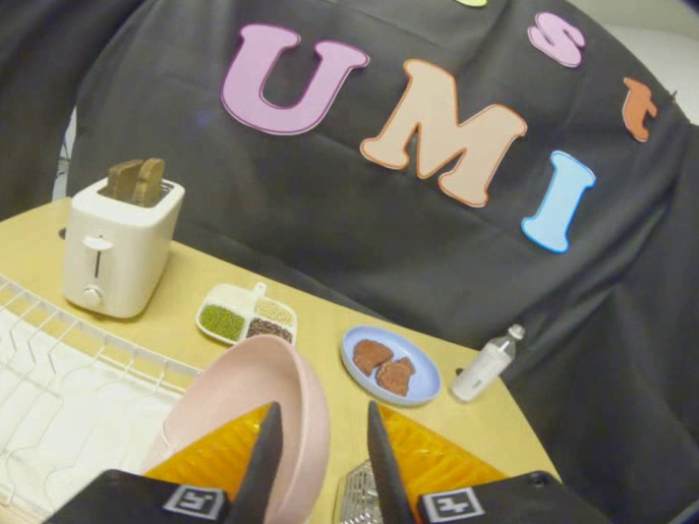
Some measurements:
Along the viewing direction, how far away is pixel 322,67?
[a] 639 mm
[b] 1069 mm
a
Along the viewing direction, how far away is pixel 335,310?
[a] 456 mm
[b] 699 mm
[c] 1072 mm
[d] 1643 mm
b
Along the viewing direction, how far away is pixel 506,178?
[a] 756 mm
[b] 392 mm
a
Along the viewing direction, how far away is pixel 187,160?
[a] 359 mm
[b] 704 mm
b
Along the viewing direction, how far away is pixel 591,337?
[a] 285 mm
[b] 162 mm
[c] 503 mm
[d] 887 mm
d
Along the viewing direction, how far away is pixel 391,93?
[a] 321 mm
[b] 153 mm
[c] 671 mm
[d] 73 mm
c
